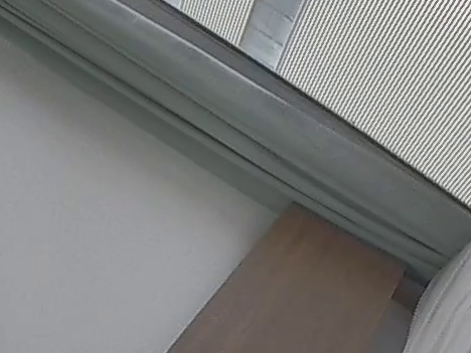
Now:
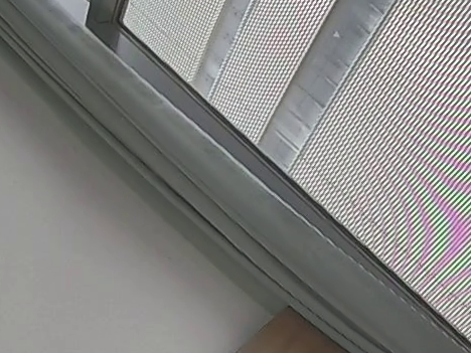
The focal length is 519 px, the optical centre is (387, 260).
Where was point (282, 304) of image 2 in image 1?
[287, 201]
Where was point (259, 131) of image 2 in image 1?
[236, 39]
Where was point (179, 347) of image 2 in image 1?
[192, 256]
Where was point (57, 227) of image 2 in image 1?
[50, 161]
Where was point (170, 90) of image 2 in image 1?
[141, 4]
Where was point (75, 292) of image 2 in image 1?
[79, 220]
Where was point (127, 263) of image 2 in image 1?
[126, 185]
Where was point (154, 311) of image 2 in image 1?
[161, 226]
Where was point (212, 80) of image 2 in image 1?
out of view
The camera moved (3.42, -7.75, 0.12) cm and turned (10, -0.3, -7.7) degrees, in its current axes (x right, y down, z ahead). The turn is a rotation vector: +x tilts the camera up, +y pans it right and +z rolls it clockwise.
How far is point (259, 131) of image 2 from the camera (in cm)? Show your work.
Match in image 1: (236, 39)
Lens distortion: too large to triangulate
Depth by eye ≈ 151.8 cm
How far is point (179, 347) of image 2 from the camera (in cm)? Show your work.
Match in image 1: (192, 256)
Lens distortion: too large to triangulate
Depth by eye ≈ 135.2 cm
